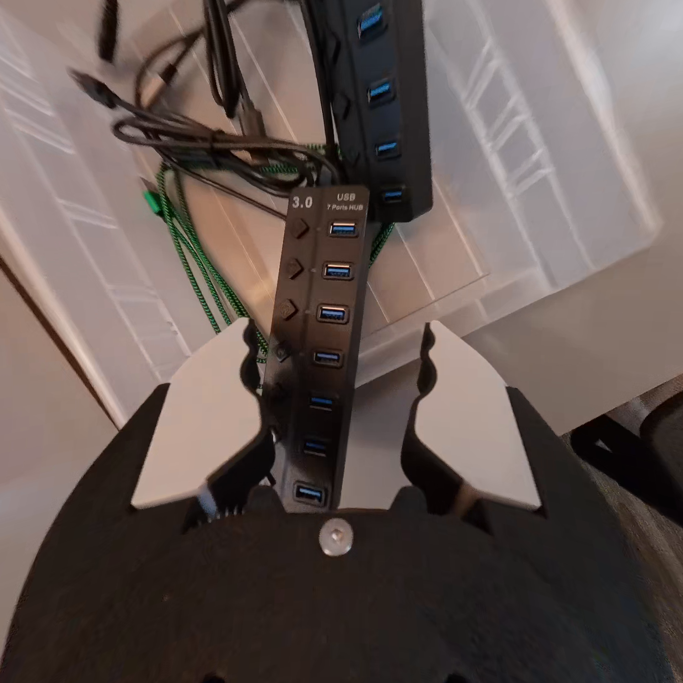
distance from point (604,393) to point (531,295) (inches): 4
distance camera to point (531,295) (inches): 6
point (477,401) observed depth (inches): 3
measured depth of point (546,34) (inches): 4
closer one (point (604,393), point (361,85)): point (361,85)
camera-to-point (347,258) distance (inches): 6
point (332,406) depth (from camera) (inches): 6
